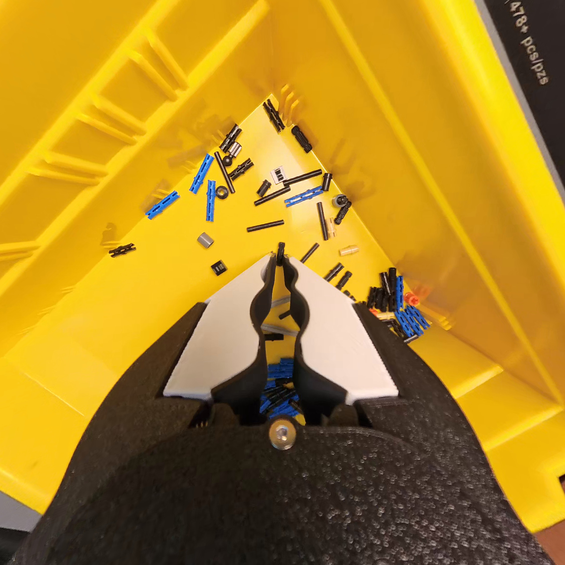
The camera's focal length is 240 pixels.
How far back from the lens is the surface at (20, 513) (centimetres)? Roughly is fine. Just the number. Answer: 23
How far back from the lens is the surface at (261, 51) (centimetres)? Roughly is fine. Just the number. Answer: 10
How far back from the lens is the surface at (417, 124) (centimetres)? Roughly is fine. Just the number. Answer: 6
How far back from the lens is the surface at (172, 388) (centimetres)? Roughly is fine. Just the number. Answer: 6
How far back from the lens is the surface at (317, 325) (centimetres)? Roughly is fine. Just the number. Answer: 9
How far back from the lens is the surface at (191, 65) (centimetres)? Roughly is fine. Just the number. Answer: 8
